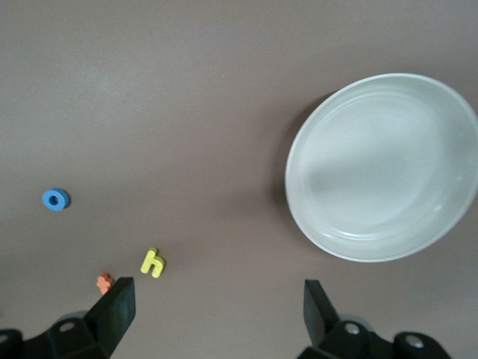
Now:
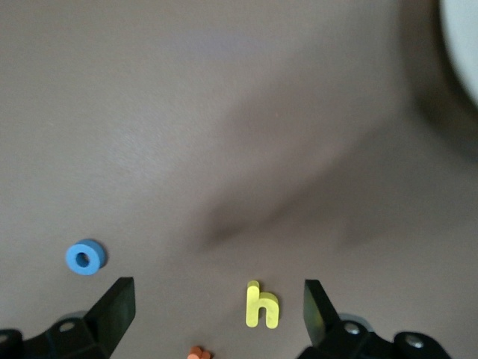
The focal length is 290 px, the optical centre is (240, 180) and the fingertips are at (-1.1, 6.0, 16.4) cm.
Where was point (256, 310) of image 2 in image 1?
[149, 265]
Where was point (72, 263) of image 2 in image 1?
[46, 201]
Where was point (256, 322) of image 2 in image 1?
[147, 271]
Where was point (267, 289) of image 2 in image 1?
[160, 254]
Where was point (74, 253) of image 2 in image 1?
[48, 195]
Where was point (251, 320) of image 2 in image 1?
[144, 269]
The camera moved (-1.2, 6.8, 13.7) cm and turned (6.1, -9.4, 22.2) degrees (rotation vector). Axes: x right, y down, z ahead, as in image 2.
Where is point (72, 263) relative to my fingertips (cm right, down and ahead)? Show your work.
Same point in image 1: (46, 201)
Lens distortion: small
With the camera's turn undone = (46, 201) rotated by (-6.1, 9.4, -22.2) degrees = (130, 288)
Shift in x = 130 - 72 = 58 px
Pixels from centre = 130 - 240 = -110 px
Depth = (focal length · move right - pixels from centre · move ahead) / shift = (290 · (-1.2) - (-110) · 13.7) / 58 = (-348 - (-1507)) / 58 = 1159 / 58 = 20.0 cm
Right of the camera ≈ -11.8 cm
Down from the camera ≈ 5.8 cm
Offset = (right, down, depth) - fingertips = (-11.8, 5.8, 20.0) - (-1.1, 6.0, 16.4) = (-10.7, -0.2, 3.6) cm
Would closing now pinch that exact spot? no
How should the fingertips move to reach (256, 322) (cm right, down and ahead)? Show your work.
Same point in image 1: (147, 271)
Lens distortion: small
With the camera's turn undone = (147, 271) rotated by (-6.1, 9.4, -22.2) degrees = (240, 323)
Shift in x = 240 - 256 = -16 px
Pixels from centre = 240 - 240 = 0 px
Depth = (focal length · move right - pixels from centre · move ahead) / shift = (290 · (-1.2) - 0 · 13.7) / (-16) = (-348 - 0) / (-16) = -348 / (-16) = 21.8 cm
Right of the camera = (x - centre x) · depth / focal length = (256 - 240) · 21.8 / 290 = 1.2 cm
Down from the camera = (y - centre y) · depth / focal length = (322 - 180) · 21.8 / 290 = 10.7 cm
Offset = (right, down, depth) - fingertips = (1.2, 10.7, 21.8) - (-1.1, 6.0, 16.4) = (2.3, 4.7, 5.4) cm
Would closing now pinch that exact spot? no
